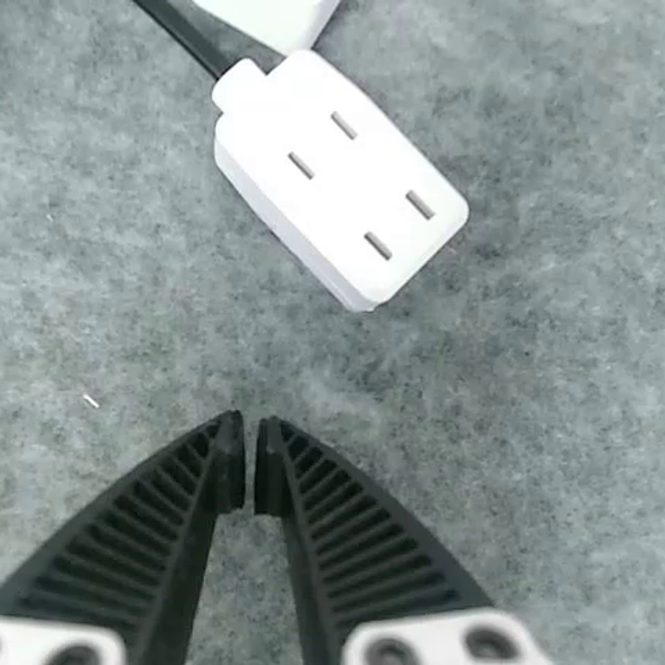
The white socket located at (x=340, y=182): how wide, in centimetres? 3.4 cm
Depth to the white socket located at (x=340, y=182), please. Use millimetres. 126 mm
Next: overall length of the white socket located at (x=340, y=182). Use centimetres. 5.8 cm
